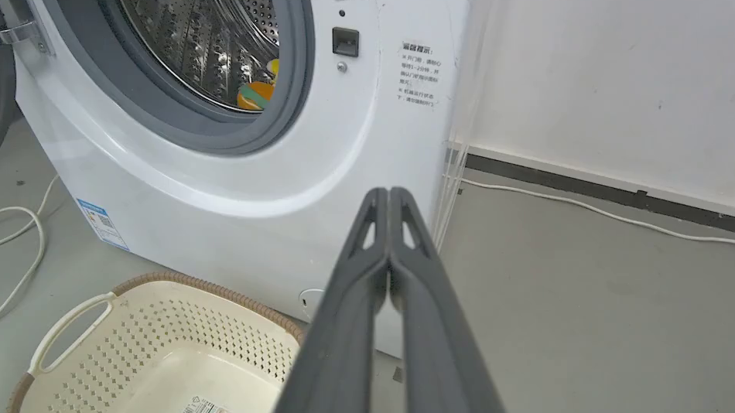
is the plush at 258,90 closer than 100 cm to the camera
Yes.

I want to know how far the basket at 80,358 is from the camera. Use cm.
48.8 cm.

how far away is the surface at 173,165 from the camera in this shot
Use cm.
51.0 cm.

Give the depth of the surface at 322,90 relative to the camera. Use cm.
34.3 cm.

